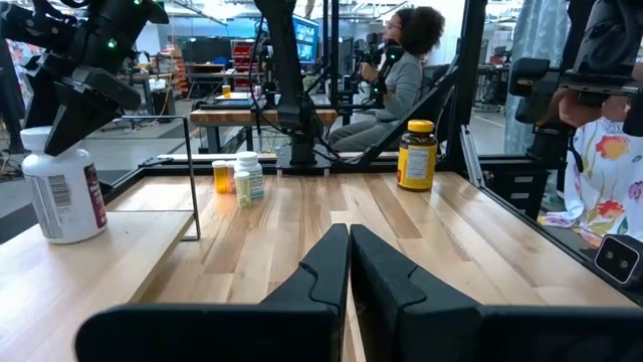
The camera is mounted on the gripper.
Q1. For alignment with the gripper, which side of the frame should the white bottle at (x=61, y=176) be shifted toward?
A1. Right

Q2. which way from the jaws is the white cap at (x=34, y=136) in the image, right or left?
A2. Left

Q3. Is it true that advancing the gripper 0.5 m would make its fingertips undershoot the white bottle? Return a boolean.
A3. False

